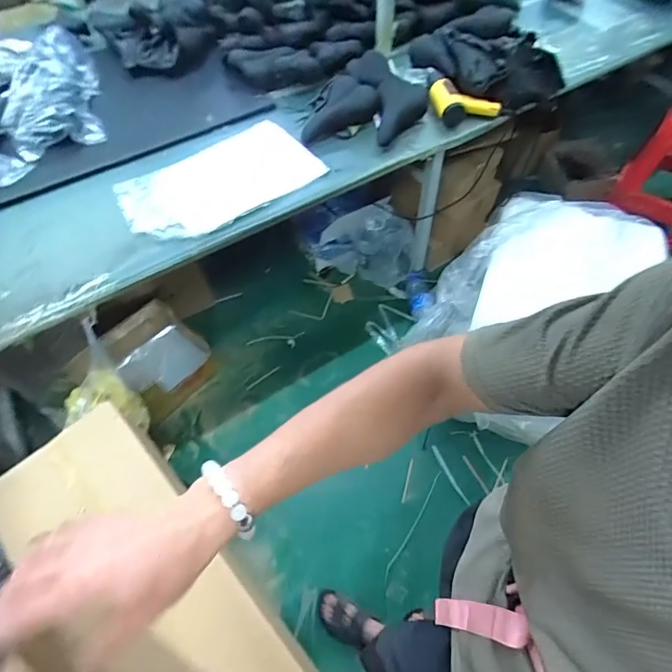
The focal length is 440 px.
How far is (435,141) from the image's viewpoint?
4.462 feet

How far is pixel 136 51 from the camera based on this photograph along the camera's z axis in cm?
162.6

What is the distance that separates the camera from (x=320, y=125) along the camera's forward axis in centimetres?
143.7

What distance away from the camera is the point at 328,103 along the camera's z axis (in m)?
1.434

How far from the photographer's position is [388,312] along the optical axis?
190.5cm

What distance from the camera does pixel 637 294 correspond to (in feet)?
0.913

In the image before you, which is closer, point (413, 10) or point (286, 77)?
point (286, 77)

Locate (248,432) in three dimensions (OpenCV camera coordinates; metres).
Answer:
(-0.301, 0.332, 1.529)

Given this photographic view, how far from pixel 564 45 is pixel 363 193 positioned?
93.0 cm

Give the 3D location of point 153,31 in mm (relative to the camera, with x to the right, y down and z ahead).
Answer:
(-653, -1094, 1591)

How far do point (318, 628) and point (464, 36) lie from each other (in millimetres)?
1951

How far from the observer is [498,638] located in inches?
17.70

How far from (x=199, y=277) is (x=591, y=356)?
1.665 m

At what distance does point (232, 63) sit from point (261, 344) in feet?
3.409

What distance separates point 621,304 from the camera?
0.941 ft

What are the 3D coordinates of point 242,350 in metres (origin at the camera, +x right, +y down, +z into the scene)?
(-0.380, 0.058, 1.796)

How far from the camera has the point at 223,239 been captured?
116.8 cm

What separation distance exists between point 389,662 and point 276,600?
1.960ft

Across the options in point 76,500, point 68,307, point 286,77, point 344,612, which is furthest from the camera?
point 286,77

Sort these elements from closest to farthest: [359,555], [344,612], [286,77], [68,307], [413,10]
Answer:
[68,307], [344,612], [359,555], [286,77], [413,10]

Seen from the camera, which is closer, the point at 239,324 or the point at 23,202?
the point at 23,202

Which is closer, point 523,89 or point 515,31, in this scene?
point 523,89

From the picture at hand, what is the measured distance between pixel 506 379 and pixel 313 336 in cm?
163.5
